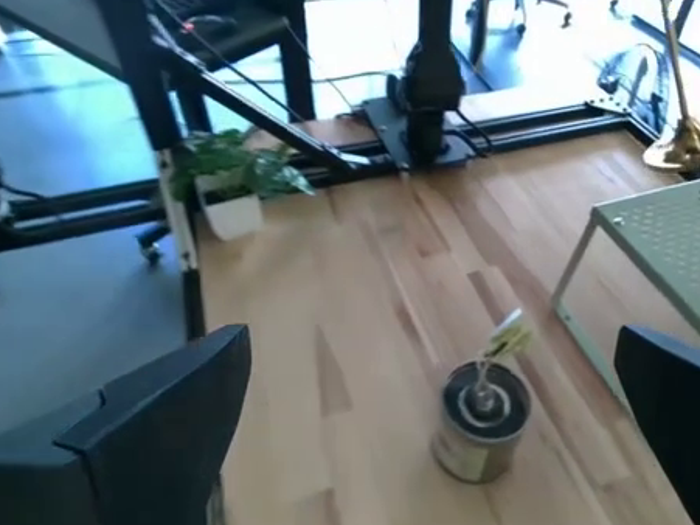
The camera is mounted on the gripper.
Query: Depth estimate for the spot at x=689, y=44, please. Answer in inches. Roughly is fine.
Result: Approx. 115 inches.
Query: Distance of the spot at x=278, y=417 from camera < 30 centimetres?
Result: No.
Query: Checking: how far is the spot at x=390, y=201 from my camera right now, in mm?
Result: Approx. 730 millimetres.
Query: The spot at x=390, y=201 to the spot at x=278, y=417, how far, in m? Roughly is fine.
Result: Approx. 0.35 metres.
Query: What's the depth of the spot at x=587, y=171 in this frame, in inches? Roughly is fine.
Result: Approx. 30 inches.
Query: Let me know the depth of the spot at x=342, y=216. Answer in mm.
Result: Approx. 711 millimetres.
